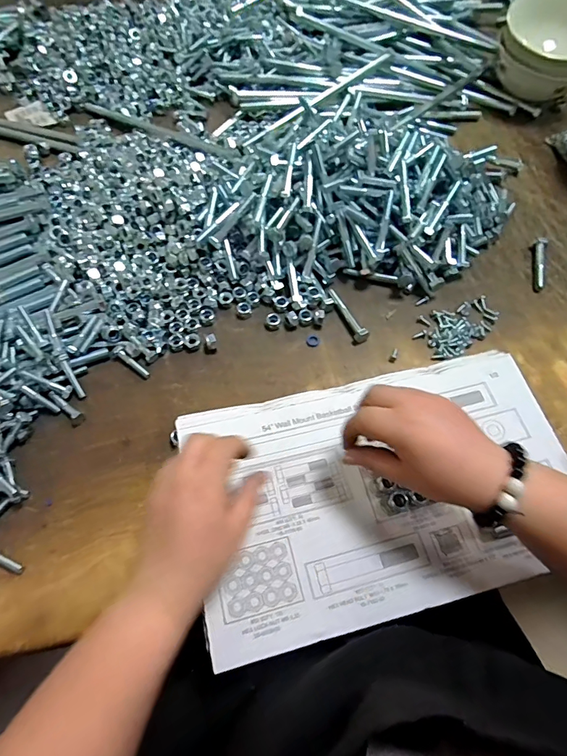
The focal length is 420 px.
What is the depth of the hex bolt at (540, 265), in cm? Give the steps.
Edges: (540, 238), (537, 292)
Physical size ≈ 6.4 cm
Size in the image = √((540 - 537)² + (292 - 238)²) = 54 px
Distance from the camera = focal length × physical size / size in the image = 420 × 6.4 / 54 = 49.8 cm
